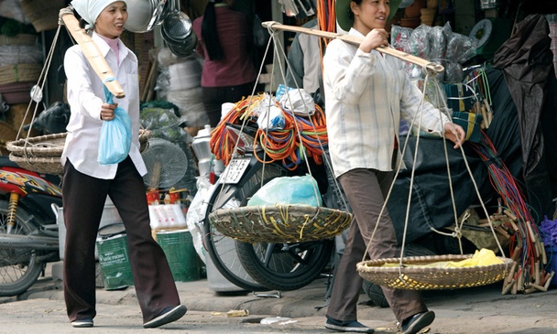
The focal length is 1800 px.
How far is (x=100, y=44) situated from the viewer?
34.1ft

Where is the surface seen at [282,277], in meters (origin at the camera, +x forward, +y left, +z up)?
(11.80, -0.03, -0.73)

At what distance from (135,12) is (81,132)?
381 centimetres

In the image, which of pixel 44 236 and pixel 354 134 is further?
pixel 44 236

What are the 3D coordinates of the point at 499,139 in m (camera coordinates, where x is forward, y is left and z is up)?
(11.87, -1.46, 0.18)

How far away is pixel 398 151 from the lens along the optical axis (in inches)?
382

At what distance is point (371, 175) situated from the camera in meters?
9.58

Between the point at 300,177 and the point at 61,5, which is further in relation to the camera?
the point at 61,5

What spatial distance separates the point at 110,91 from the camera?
9699 mm

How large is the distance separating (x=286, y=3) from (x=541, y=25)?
268 cm

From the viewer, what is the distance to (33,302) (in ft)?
48.7

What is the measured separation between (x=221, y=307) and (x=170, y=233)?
80.5 inches

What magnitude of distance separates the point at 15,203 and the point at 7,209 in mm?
100

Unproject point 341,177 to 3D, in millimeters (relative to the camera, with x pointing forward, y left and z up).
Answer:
(9707, -339, -59)

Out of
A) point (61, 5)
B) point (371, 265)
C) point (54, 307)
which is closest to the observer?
point (371, 265)

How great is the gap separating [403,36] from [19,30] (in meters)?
9.28

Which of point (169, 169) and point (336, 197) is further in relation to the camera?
point (169, 169)

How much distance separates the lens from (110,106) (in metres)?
9.81

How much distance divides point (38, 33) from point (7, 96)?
3.25 feet

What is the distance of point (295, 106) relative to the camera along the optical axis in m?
12.0

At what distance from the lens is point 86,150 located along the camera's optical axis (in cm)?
1036

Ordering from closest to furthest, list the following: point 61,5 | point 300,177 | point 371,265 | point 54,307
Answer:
point 371,265
point 300,177
point 54,307
point 61,5

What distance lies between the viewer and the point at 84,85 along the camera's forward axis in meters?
10.1
